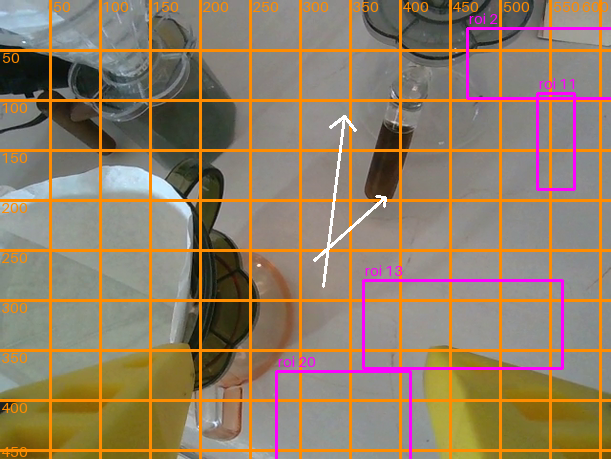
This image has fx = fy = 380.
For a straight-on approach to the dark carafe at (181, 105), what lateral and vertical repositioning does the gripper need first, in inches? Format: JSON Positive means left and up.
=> {"left_in": 3.8, "up_in": 1.1}
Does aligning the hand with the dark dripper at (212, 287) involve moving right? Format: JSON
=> {"estimate": false}
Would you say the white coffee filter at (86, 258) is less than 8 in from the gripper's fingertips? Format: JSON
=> {"estimate": true}
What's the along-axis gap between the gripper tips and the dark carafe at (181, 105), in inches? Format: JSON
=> {"estimate_in": 8.9}
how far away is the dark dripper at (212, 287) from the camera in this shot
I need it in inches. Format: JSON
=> {"estimate_in": 5.6}
